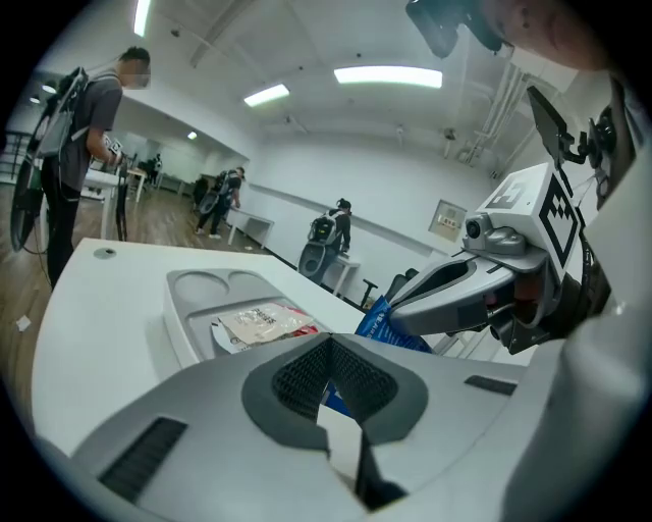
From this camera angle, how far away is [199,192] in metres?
3.76

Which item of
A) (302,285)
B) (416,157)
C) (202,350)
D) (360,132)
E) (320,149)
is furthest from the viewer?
(320,149)

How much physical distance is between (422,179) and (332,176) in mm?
1592

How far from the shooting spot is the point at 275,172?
3.36 metres

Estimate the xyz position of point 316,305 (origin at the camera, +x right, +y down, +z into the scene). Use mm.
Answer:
(-42, 161, 503)

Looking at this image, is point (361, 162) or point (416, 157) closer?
point (416, 157)

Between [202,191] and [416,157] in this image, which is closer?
[416,157]

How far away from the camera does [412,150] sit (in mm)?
2115

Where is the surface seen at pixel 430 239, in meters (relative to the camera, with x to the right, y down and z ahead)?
(1.518, -0.280, 2.046)

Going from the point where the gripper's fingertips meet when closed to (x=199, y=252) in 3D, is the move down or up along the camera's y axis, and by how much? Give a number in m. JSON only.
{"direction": "up", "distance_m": 0.073}

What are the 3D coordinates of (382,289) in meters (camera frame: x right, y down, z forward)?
(0.884, 0.515, 2.423)

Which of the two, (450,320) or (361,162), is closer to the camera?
(450,320)

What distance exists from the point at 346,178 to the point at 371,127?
1.07 m

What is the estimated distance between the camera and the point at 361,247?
8.491ft

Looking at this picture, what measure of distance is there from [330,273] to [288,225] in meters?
1.41

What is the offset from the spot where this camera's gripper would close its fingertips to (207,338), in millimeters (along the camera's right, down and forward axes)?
(-142, 36, 22)

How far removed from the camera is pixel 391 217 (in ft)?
7.54

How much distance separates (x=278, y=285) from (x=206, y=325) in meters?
0.37

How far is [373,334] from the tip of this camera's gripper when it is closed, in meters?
0.03

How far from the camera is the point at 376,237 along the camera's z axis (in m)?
2.49

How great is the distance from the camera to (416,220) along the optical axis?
7.011ft

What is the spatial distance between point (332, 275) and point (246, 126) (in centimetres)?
426.9

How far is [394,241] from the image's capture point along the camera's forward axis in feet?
7.76

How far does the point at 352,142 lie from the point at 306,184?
4.125 feet

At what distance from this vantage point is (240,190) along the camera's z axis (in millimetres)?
4061

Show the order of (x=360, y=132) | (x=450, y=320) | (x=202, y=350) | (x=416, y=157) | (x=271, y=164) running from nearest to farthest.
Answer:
(x=450, y=320)
(x=202, y=350)
(x=416, y=157)
(x=360, y=132)
(x=271, y=164)

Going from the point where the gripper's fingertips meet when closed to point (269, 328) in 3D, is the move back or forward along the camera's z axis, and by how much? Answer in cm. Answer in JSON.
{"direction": "forward", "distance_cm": 5.7}
